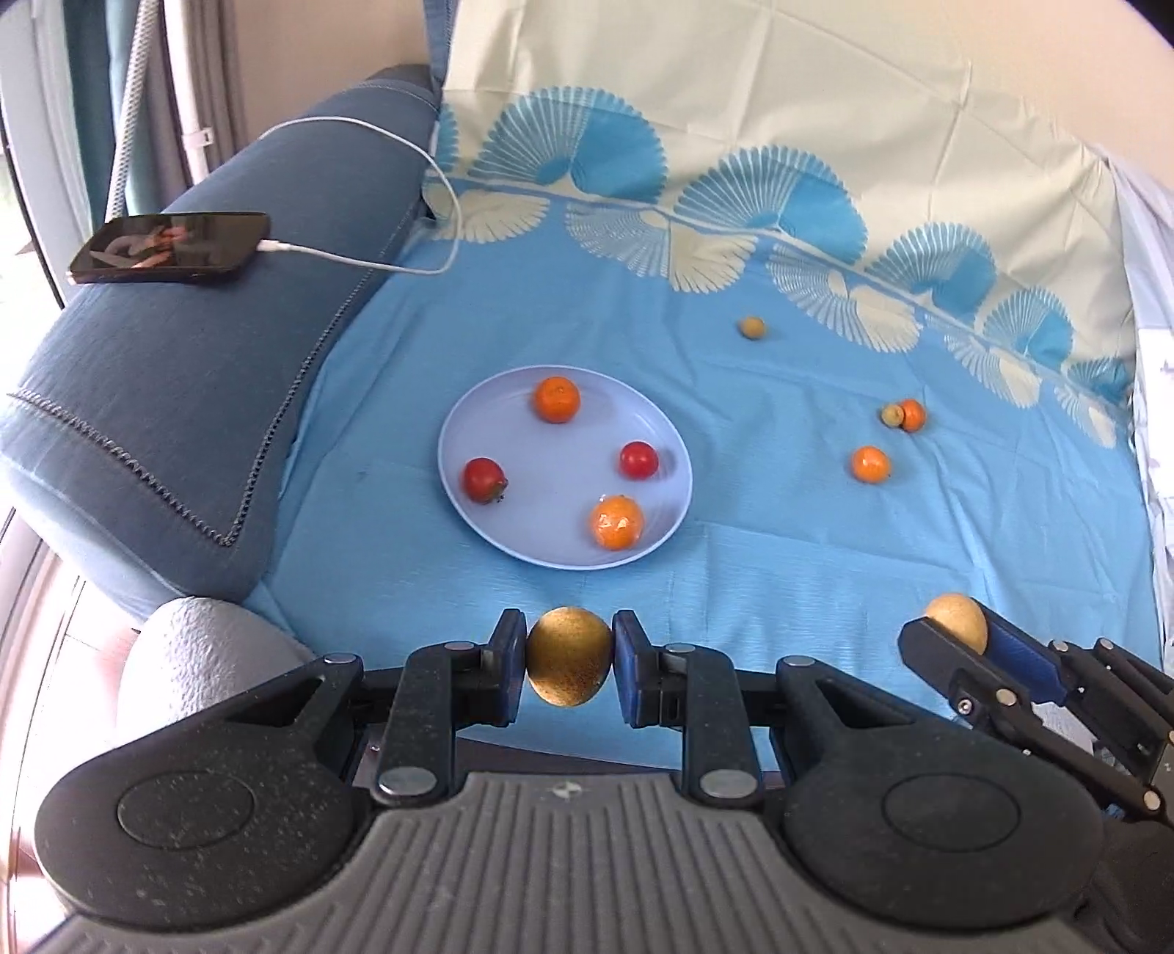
Which side edge of the frame is the phone closest to: left or right? left
If the photo were cut along a vertical line running between the phone and the speckled yellow-brown round fruit located at column 569, row 647, which piece would hold the speckled yellow-brown round fruit located at column 569, row 647, the left or right one? right
Turn the image a quarter turn anticlockwise: which of the speckled yellow-brown round fruit located at column 569, row 647 or the phone is then nearer the right-hand edge? the speckled yellow-brown round fruit
Towing the orange located at column 617, row 518 and the speckled yellow-brown round fruit located at column 569, row 647 away from the lens together, is the orange located at column 617, row 518 the trailing one? no
Suppose a leash fixed at the camera lets a toy go as far as the orange located at column 617, row 518 at most. Could the toy get to the speckled yellow-brown round fruit located at column 569, row 647? yes
